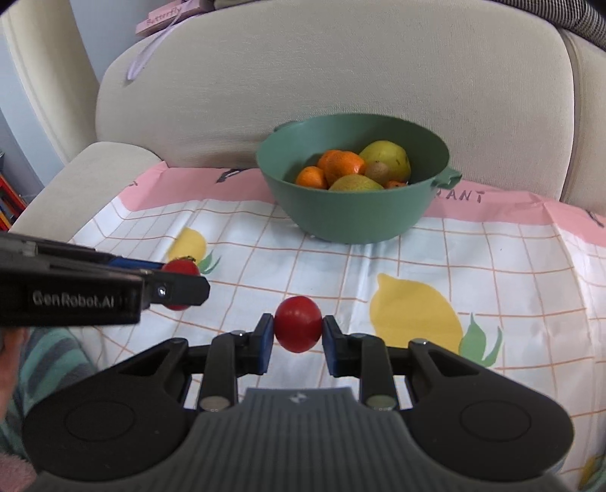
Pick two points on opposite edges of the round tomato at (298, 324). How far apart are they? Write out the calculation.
Real size ≈ 3.0 cm
Edge pixels: (298, 296), (298, 352)
Size in pixels = 352 - 296 = 56 px
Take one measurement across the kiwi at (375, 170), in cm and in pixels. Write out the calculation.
Real size ≈ 2.6 cm
Edge pixels: (367, 165), (389, 178)
Size in pixels = √((389 - 367)² + (178 - 165)²) = 26 px
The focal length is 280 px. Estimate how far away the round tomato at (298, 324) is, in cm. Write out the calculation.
Depth = focal length × real size / size in pixels = 280 × 3.0 / 56 = 15.0 cm
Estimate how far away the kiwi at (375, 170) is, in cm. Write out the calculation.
Depth = focal length × real size / size in pixels = 280 × 2.6 / 26 = 28.0 cm
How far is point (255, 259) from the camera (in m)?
0.284
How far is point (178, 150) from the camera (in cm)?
48.0
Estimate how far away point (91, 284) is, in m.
0.084
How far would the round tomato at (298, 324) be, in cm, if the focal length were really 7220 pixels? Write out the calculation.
Depth = focal length × real size / size in pixels = 7220 × 3.0 / 56 = 386.8 cm
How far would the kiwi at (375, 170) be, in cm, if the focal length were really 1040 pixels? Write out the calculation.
Depth = focal length × real size / size in pixels = 1040 × 2.6 / 26 = 104.0 cm
